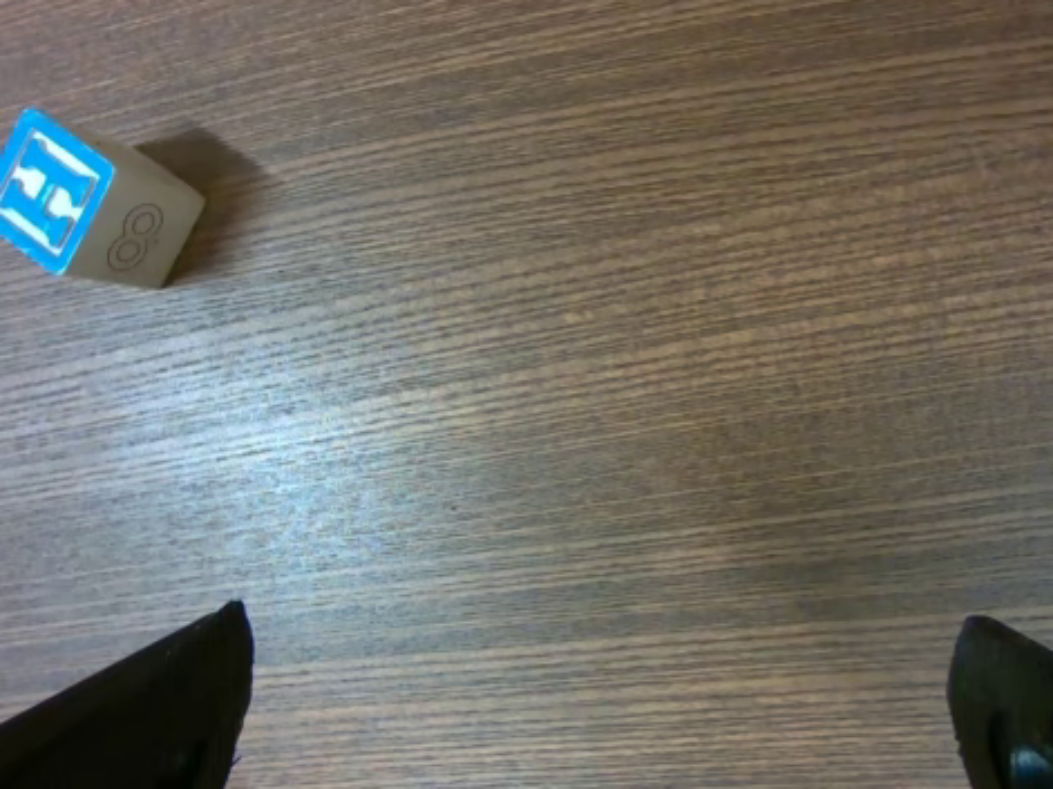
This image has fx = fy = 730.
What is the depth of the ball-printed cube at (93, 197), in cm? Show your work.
Physical span ≈ 3.4 cm
Opposite edges: (57, 274), (118, 146)
Span in pixels = sqrt((118 - 57)^2 + (274 - 146)^2) = 142 px
Depth = focal length * physical span / span in pixels = 730 * 3.4 / 142 = 17.5 cm
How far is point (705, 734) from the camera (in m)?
0.17
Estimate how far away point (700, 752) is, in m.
0.18
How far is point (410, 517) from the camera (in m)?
0.19
